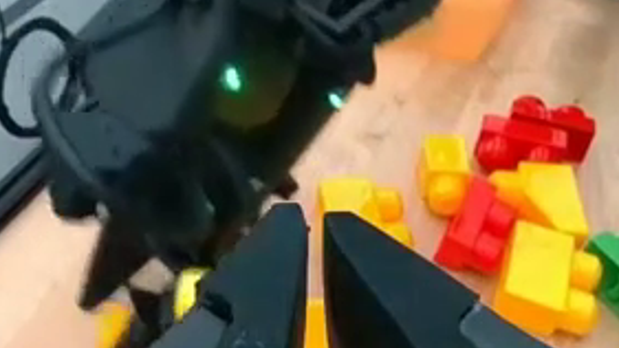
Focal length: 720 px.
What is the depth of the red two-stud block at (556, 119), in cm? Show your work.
Physical size ≈ 6.1 cm
Endpoints: (525, 97), (589, 144)
Size in the image = √((589 - 525)² + (144 - 97)²) = 79 px
Distance = focal length · physical size / size in the image = 720 · 6.1 / 79 = 55.6 cm
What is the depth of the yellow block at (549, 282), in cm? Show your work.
Physical size ≈ 6.3 cm
Endpoints: (501, 269), (594, 295)
Size in the image = √((594 - 501)² + (295 - 269)²) = 97 px
Distance = focal length · physical size / size in the image = 720 · 6.3 / 97 = 46.8 cm
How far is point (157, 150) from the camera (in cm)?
30.7
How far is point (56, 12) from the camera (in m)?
2.155
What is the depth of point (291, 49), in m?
0.303
